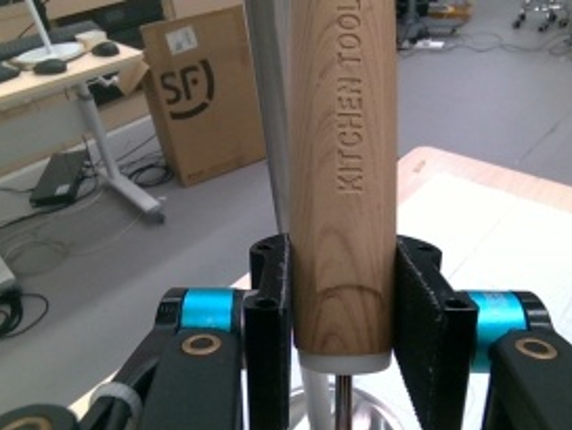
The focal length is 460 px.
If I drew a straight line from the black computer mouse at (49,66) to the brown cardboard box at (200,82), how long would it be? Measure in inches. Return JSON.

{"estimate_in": 22.8}

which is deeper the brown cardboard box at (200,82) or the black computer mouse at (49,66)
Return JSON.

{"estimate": "brown cardboard box"}

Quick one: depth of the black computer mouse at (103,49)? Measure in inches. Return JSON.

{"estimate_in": 57.0}

